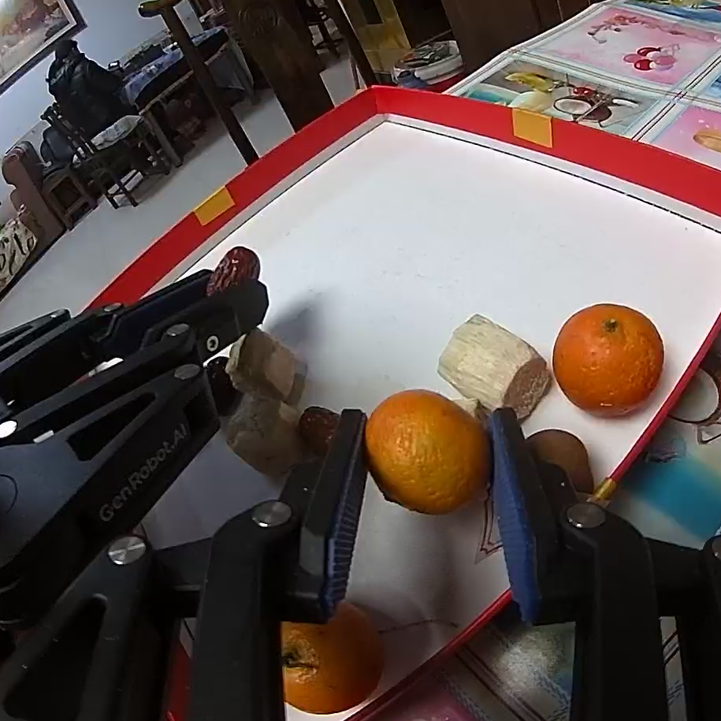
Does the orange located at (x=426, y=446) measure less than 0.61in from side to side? nope
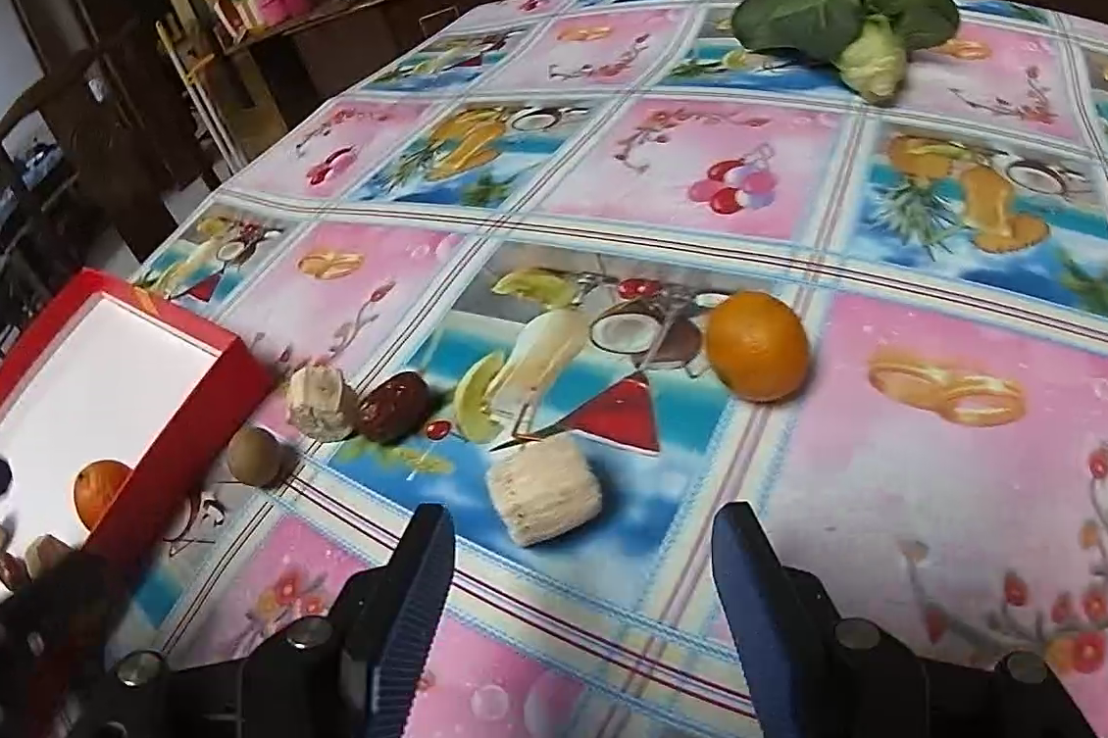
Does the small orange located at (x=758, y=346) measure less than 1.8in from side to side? yep
